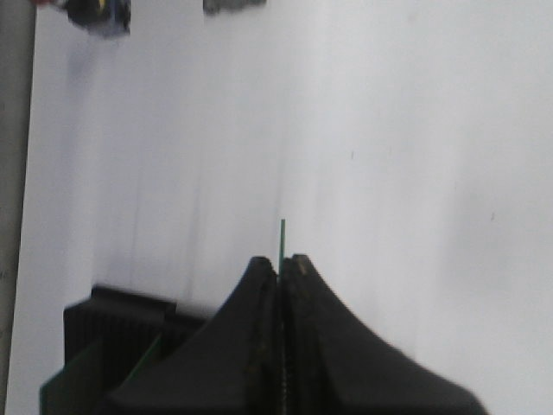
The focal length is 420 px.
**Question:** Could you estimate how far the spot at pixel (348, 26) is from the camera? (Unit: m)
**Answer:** 0.290 metres

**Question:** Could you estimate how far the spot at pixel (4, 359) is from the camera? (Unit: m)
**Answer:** 0.427 metres

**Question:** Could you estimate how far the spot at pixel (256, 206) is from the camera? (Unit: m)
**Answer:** 0.317 metres

